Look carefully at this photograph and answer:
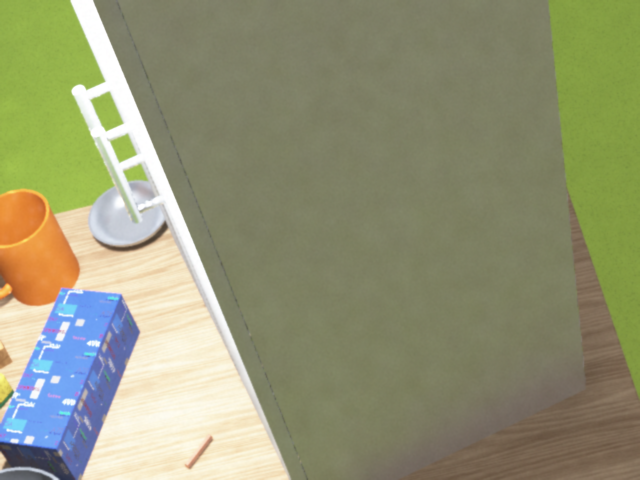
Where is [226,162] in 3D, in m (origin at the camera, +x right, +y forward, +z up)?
(-0.068, 1.033, 0.056)

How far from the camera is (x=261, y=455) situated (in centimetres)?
146.4

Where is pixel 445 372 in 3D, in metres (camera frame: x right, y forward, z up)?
(0.116, 1.321, -0.123)

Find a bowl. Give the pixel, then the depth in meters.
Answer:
(116, 219), 1.713 meters

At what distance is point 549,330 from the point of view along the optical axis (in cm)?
134.2

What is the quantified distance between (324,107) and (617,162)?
1.49 metres

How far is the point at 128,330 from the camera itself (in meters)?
1.57

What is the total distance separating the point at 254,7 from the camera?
3.108 ft

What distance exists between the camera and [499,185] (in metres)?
1.17

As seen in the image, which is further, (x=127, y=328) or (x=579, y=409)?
(x=127, y=328)

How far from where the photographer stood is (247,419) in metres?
1.50

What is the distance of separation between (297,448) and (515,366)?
225 mm

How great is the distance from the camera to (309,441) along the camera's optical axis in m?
1.31

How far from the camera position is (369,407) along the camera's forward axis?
4.301 ft

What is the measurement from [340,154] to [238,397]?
1.674 feet

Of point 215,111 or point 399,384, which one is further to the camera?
point 399,384

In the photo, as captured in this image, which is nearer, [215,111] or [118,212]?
[215,111]

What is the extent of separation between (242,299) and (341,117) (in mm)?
183
